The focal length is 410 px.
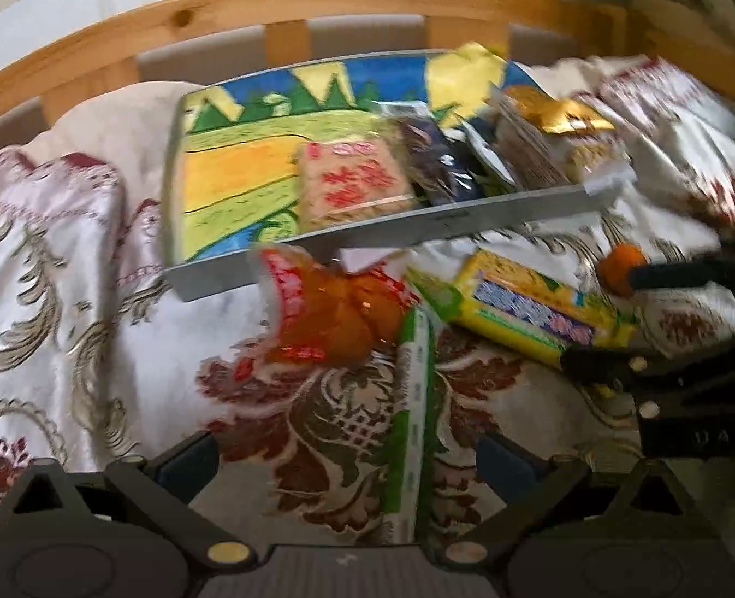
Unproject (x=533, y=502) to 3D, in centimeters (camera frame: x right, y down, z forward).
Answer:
(3.5, 4.1, 7.1)

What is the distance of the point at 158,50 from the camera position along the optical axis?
331mm

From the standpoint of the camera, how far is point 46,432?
0.483 feet

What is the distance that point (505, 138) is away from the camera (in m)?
0.32

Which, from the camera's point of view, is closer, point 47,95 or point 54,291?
point 54,291

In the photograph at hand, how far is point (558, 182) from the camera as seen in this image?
269 millimetres

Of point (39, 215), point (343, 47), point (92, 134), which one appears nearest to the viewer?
point (39, 215)

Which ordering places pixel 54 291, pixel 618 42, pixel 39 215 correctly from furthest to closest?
pixel 618 42 > pixel 39 215 > pixel 54 291

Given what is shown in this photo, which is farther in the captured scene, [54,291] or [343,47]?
[343,47]

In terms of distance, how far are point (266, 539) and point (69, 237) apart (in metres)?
0.23

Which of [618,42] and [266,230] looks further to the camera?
[618,42]

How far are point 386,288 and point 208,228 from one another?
15.5cm

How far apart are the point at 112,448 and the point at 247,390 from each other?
0.08m

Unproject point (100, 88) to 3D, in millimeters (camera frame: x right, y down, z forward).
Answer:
(-282, -238, 324)

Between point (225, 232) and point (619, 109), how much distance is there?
0.40 metres

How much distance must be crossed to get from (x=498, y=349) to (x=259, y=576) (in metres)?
0.18

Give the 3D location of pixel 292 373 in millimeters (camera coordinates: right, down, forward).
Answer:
(-37, 36, 193)

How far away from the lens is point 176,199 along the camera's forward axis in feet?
0.94

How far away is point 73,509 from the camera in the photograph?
0.06m

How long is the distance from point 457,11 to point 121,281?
46.4cm

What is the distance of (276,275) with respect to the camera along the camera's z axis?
0.15 metres

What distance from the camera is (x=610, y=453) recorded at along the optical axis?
0.15 metres

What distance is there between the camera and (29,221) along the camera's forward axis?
0.750ft
